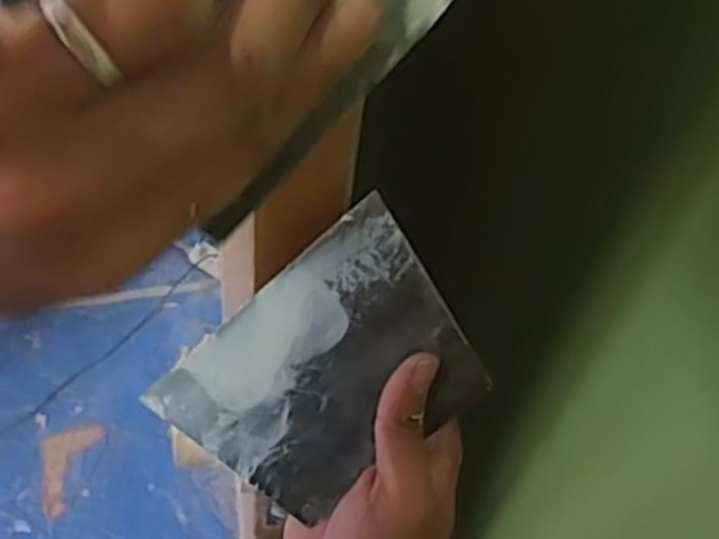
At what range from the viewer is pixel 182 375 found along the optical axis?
14.80 inches

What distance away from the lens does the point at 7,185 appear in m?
0.162

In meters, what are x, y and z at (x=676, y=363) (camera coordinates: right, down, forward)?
(0.226, 0.067, 0.585)

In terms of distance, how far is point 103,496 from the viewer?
64.45 inches

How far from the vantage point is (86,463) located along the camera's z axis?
167.6 centimetres

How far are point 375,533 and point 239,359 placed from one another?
0.321ft

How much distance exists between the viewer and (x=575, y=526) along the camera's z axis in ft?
2.628

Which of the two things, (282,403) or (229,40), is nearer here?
(229,40)

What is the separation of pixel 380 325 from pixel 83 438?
149.9 cm

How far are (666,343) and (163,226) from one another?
1.594ft

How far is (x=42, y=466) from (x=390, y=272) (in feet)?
4.884

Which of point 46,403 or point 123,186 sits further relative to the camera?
point 46,403

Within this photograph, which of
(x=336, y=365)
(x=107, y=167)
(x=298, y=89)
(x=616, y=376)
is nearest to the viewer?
(x=107, y=167)

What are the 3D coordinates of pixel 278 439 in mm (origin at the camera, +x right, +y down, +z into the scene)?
(-38, 79, 378)

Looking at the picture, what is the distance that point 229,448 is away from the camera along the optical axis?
0.381 m

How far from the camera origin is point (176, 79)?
0.171 meters

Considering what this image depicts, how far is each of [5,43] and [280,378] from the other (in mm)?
240

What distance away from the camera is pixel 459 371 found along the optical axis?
1.197 ft

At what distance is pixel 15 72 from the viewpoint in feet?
0.514

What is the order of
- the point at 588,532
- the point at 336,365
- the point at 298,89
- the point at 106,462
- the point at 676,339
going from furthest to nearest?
the point at 106,462 > the point at 588,532 > the point at 676,339 > the point at 336,365 > the point at 298,89

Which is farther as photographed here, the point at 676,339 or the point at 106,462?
the point at 106,462

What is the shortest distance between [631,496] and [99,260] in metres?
0.624

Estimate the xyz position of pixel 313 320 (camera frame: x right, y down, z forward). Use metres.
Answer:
(-0.021, 0.023, 0.365)
